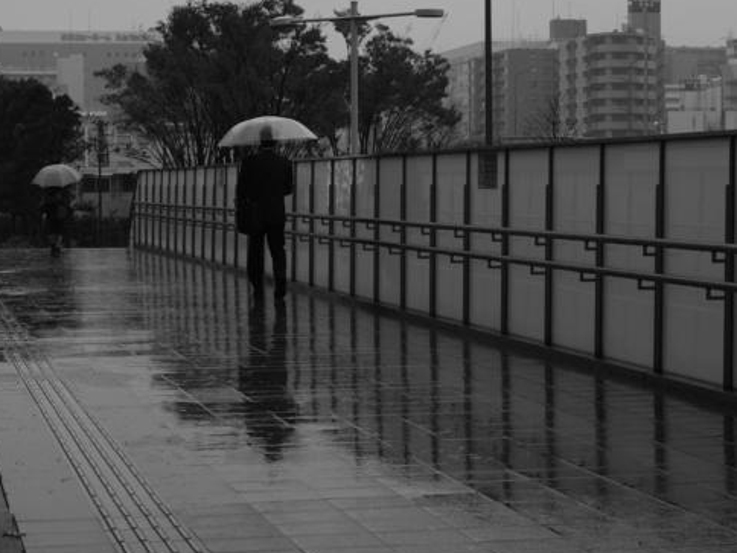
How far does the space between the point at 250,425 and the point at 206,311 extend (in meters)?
8.86

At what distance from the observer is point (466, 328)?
603 inches

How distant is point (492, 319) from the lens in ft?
49.6

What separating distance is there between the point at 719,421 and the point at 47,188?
28.1 m

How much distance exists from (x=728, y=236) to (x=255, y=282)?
31.3 ft

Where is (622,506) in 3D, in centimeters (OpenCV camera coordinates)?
(104, 95, 712)

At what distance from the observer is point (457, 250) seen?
15852mm

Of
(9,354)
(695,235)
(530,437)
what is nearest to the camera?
(530,437)

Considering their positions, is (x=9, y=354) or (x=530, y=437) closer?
(x=530, y=437)

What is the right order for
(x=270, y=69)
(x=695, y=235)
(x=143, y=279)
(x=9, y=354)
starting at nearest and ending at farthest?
(x=695, y=235) → (x=9, y=354) → (x=143, y=279) → (x=270, y=69)

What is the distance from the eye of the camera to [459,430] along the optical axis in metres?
9.41

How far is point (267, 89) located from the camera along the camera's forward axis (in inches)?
1931

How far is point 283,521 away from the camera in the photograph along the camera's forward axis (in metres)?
6.77

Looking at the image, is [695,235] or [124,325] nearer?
[695,235]

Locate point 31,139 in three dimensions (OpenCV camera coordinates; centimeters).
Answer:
(-1425, -579, 7297)

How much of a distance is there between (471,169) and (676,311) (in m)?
4.65

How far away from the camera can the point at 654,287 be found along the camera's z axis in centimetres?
1176

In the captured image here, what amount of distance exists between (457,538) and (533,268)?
7.81 metres

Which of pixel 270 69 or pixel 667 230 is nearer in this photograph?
pixel 667 230

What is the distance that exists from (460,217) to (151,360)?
4.14 metres

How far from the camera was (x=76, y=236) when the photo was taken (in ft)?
215

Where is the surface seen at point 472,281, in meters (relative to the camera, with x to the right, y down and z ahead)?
(0.95, 0.04, 15.67)

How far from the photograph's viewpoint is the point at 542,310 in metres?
13.9
